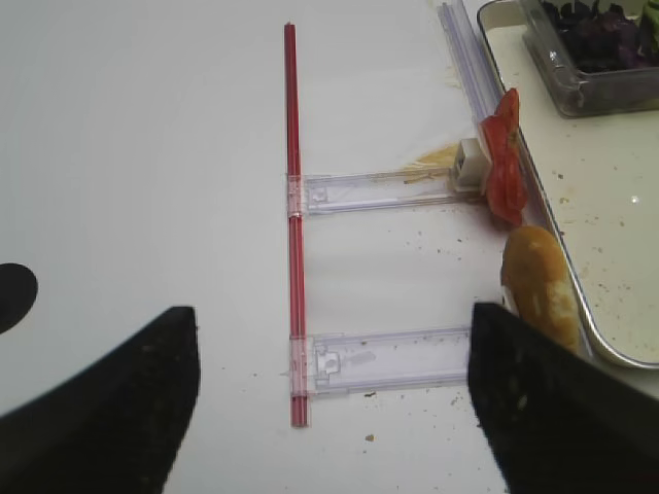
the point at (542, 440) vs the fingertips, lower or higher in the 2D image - Lower
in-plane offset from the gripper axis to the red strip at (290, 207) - Left 3.0 cm, down 6.5 cm
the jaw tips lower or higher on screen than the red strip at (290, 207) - Lower
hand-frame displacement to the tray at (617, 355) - Right 16.9 cm, down 11.2 cm, forward 14.6 cm
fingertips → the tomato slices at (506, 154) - 26.9 cm
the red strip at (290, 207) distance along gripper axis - 27.7 cm
